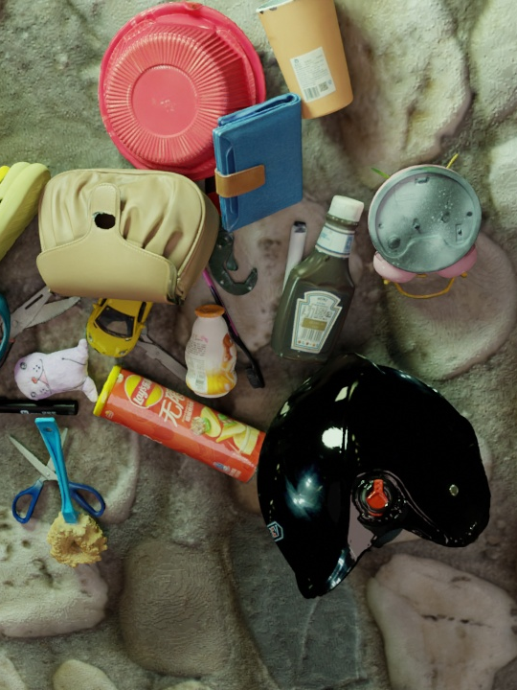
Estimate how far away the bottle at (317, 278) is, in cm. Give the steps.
Opposite edges: (350, 197), (295, 359)
Actual span parallel to the image plane ~ 19.7 cm
Span in pixels = sqrt((350 - 295)**2 + (359 - 197)**2) = 171 px
Focal length ~ 880 px
Depth = focal length * actual span / span in pixels = 880 * 19.7 / 171 = 101.4 cm
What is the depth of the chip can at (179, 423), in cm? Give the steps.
Opposite edges: (102, 388), (258, 459)
Actual span parallel to the image plane ~ 21.6 cm
Span in pixels = sqrt((258 - 102)**2 + (459 - 388)**2) = 171 px
Depth = focal length * actual span / span in pixels = 880 * 21.6 / 171 = 111.2 cm
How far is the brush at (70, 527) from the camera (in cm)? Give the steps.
Opposite edges: (53, 417), (72, 567)
Actual span parallel to the image plane ~ 20.0 cm
Span in pixels = sqrt((72 - 53)**2 + (567 - 417)**2) = 151 px
Depth = focal length * actual span / span in pixels = 880 * 20.0 / 151 = 116.6 cm
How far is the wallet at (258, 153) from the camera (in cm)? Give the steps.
Opposite edges: (297, 95), (226, 230)
Actual span parallel to the image plane ~ 16.3 cm
Span in pixels = sqrt((297 - 226)**2 + (230 - 95)**2) = 153 px
Depth = focal length * actual span / span in pixels = 880 * 16.3 / 153 = 93.8 cm
